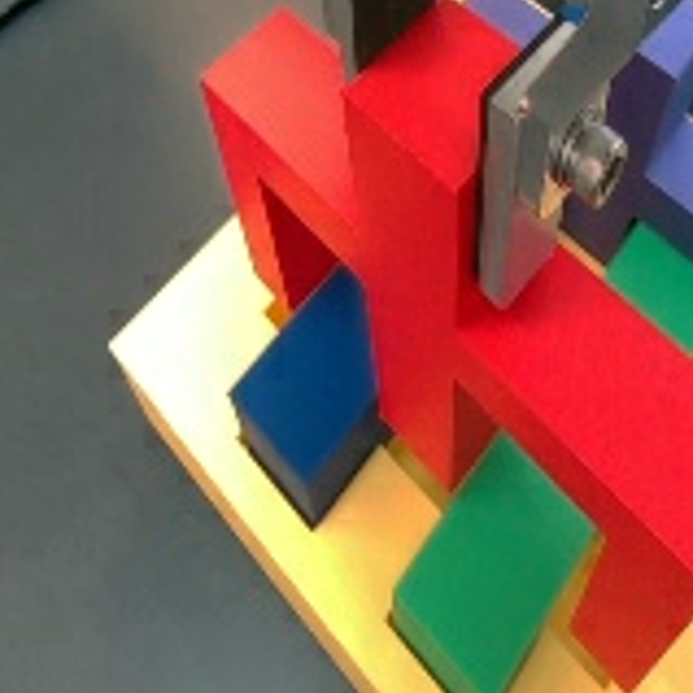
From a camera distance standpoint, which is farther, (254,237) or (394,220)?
(254,237)

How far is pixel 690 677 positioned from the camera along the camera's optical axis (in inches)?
7.98

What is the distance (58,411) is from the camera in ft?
1.046

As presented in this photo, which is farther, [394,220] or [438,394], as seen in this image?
[438,394]

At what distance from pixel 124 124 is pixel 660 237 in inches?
11.22

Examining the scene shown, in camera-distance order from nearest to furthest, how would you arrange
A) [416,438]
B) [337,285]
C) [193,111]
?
[416,438] < [337,285] < [193,111]

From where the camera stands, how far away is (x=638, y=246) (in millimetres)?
234

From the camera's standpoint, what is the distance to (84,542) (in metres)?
0.294

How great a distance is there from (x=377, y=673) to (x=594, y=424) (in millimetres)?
109

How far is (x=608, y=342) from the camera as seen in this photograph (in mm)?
143

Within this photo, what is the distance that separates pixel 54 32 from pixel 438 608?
0.360 meters

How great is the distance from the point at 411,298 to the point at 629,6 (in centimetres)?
7.2

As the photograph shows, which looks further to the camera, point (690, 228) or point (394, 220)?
point (690, 228)

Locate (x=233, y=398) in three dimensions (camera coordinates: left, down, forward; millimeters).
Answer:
(36, 13, 223)

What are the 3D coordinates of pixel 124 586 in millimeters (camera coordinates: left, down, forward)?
(90, 73, 285)

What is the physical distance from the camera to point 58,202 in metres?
0.367

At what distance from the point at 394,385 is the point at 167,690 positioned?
14.2 centimetres

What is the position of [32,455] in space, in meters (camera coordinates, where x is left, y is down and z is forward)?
(0.137, 0.036, 0.311)

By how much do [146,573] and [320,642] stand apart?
0.256ft

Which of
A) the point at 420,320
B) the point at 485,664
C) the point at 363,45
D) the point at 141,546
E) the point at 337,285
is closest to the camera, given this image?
the point at 363,45

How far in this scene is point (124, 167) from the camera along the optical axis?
0.373 metres

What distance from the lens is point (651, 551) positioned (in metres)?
0.128

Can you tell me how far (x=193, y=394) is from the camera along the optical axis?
25.6 cm
